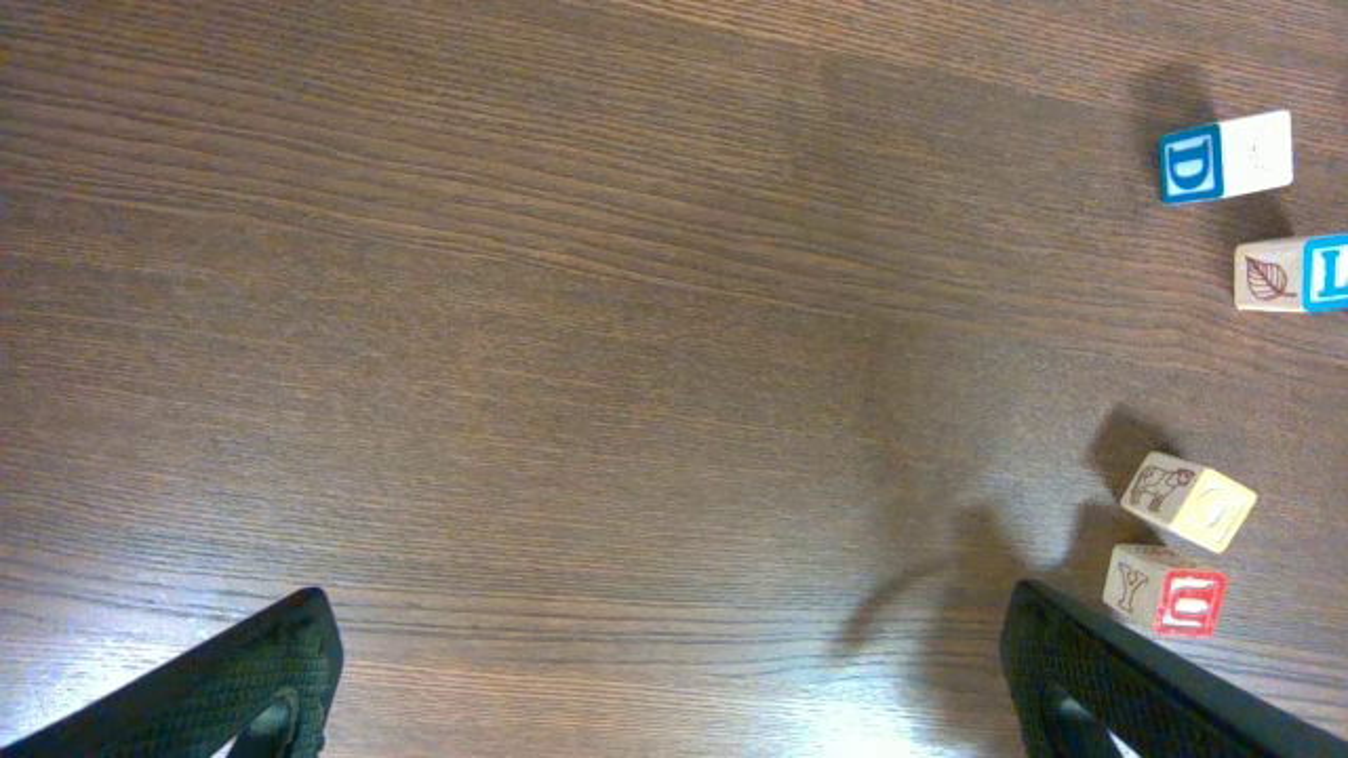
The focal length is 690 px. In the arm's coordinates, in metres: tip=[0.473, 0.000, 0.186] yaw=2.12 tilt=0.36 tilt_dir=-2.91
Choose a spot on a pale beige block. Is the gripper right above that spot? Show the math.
Pale beige block: at (1266, 287)
Spot straight below the gripper: (620, 408)
Gap right in the image ≈ 0.282 m
Gap up in the image ≈ 0.053 m
Image right, in the arm's axes = (cos(yaw), sin(yaw)) = (cos(2.12), sin(2.12)) = (-0.522, 0.853)
Image up, in the arm's axes = (-sin(yaw), cos(yaw)) = (-0.853, -0.522)
Move = gap right × image right + gap up × image up = 0.282 × (-0.522, 0.853) + 0.053 × (-0.853, -0.522) = (-0.192, 0.213) m
New position = tip + move = (0.473, 0.000) + (-0.192, 0.213) = (0.281, 0.213) m
Length of the move = √((-0.192)² + 0.213²) = 0.287 m
Lined up (within 0.02 m)? 0.287 ≥ 0.02, so no
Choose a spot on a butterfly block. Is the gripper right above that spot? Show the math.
Butterfly block: at (1182, 495)
Spot straight below the gripper: (620, 408)
Gap right in the image ≈ 0.242 m
Gap up in the image ≈ -0.036 m
Image right, in the arm's axes = (cos(yaw), sin(yaw)) = (cos(2.12), sin(2.12)) = (-0.522, 0.853)
Image up, in the arm's axes = (-sin(yaw), cos(yaw)) = (-0.853, -0.522)
Move = gap right × image right + gap up × image up = 0.242 × (-0.522, 0.853) + (-0.036) × (-0.853, -0.522) = (-0.096, 0.225) m
New position = tip + move = (0.473, 0.000) + (-0.096, 0.225) = (0.377, 0.225) m
Length of the move = √((-0.096)² + 0.225²) = 0.245 m
Lined up (within 0.02 m)? 0.245 ≥ 0.02, so no
